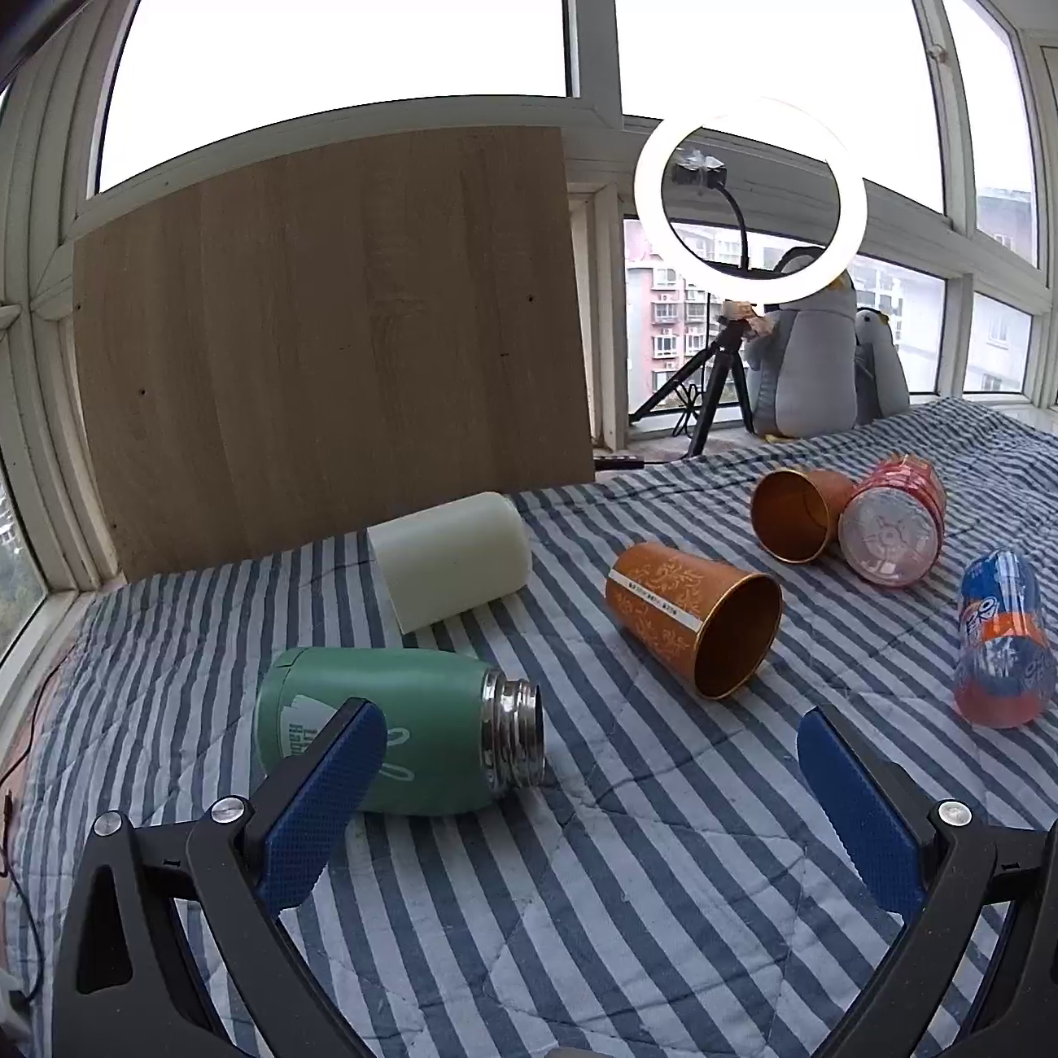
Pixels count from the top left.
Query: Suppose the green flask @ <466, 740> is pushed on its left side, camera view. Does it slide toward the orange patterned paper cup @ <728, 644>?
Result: Yes
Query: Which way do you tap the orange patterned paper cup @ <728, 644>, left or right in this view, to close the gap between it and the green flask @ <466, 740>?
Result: Left
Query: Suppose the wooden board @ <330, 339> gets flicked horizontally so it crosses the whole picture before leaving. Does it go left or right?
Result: Right
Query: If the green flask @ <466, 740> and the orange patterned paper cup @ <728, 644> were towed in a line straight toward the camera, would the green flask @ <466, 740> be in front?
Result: Yes
